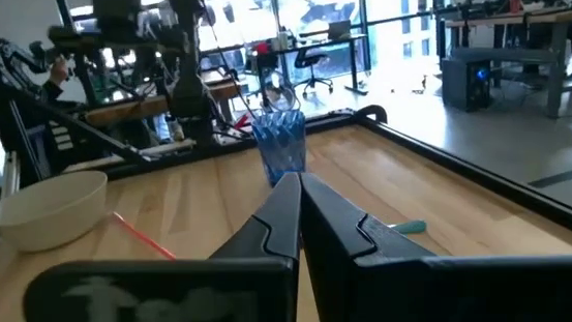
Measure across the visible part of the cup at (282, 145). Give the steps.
True size ≈ 7.4 cm
Endpoints: (260, 152), (305, 139)
Size in the image = √((305 - 260)² + (152 - 139)²) = 47 px
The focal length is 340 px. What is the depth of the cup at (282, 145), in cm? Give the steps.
Depth = focal length × true size / size in the image = 340 × 7.4 / 47 = 53.5 cm
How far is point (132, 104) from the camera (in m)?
1.690
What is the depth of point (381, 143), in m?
0.677
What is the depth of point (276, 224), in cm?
7.1
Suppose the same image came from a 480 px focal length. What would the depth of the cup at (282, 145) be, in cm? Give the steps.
Depth = focal length × true size / size in the image = 480 × 7.4 / 47 = 75.6 cm
